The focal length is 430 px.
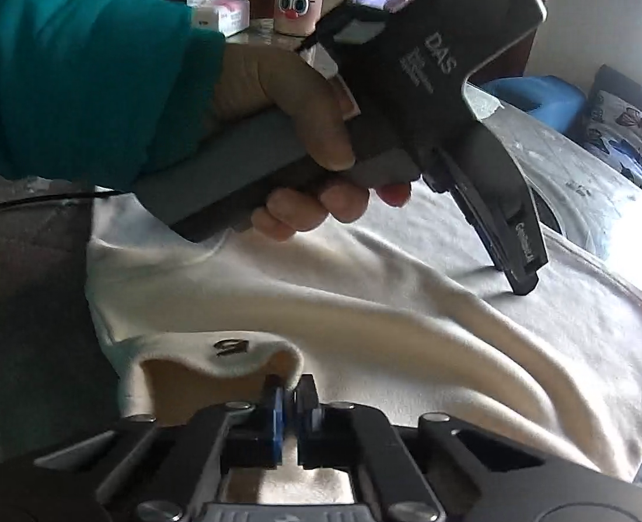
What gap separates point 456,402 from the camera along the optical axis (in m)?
0.170

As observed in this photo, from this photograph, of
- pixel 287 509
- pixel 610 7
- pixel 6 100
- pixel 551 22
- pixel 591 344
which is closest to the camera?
pixel 287 509

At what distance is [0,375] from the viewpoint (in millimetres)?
162

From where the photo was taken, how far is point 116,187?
0.187 m

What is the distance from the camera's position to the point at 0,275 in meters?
0.207

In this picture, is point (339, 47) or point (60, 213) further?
point (60, 213)

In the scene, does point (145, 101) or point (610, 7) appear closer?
point (145, 101)

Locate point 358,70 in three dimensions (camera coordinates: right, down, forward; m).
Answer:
(0.015, -0.075, 0.158)

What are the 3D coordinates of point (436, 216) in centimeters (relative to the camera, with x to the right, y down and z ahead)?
(8.6, -3.4, 31.6)

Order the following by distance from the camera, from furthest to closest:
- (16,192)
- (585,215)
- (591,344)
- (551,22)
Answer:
1. (551,22)
2. (585,215)
3. (16,192)
4. (591,344)

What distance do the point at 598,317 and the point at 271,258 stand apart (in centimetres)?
22.5

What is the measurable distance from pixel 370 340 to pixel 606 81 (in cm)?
191.4

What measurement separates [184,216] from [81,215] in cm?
11.8

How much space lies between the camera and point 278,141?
177 mm

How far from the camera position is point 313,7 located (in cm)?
65.2

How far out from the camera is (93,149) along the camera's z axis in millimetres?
163

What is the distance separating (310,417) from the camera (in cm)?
10.0

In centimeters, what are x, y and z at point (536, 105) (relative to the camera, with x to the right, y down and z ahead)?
(65.8, -47.2, 114.0)

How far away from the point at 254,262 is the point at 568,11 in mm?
2076

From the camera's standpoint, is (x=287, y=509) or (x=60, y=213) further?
(x=60, y=213)

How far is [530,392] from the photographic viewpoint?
0.190 meters

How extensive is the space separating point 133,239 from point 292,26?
59.0 cm

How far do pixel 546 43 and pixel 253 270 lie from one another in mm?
2071
